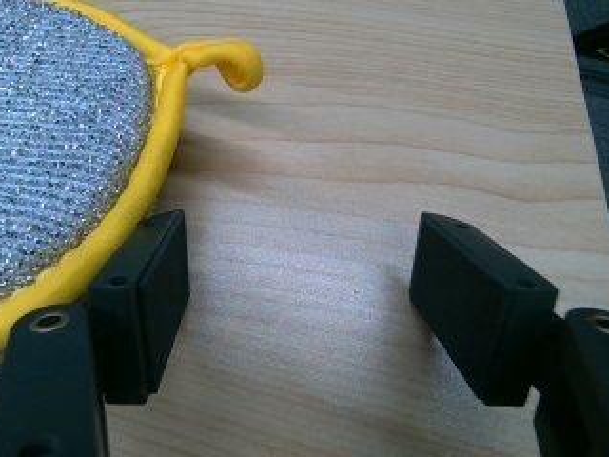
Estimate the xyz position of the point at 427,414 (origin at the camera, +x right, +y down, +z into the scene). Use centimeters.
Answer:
(2.8, 4.3, 9.9)

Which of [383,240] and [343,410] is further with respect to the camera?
[383,240]

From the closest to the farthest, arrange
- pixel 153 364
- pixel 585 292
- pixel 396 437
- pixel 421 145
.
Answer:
pixel 153 364 → pixel 396 437 → pixel 585 292 → pixel 421 145

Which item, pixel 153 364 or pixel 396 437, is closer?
pixel 153 364

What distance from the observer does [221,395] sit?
97 millimetres

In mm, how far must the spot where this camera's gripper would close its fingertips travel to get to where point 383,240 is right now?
25

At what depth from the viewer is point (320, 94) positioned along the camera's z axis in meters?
0.14

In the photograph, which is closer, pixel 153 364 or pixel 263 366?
pixel 153 364

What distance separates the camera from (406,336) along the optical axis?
0.11m

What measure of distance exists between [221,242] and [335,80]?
74 millimetres

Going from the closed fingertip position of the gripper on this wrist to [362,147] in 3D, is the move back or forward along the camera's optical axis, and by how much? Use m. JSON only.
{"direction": "forward", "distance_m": 0.022}

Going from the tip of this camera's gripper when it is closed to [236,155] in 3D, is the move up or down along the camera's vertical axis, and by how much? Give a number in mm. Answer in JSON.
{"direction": "up", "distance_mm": 30}

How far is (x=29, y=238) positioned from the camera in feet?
0.26

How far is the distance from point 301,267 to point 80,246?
0.06 m

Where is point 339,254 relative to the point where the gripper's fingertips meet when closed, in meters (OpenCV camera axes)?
(0.011, 0.001, 0.004)

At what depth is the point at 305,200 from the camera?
0.406ft

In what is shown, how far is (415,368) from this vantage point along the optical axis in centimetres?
10.4

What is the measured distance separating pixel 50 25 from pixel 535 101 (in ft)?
0.52

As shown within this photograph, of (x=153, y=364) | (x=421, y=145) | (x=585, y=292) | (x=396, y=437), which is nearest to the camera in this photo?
(x=153, y=364)

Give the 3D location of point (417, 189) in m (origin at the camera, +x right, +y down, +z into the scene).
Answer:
(0.034, -0.012, 0.129)

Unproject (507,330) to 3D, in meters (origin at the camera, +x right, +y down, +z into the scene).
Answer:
(0.033, 0.016, 0.070)

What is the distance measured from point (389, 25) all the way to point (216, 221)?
0.357 ft

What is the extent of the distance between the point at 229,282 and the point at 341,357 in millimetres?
34

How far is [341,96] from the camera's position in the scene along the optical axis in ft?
0.48

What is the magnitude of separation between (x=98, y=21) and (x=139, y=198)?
0.211ft

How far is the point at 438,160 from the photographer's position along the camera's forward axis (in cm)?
13.5

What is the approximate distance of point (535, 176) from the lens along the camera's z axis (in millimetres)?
135
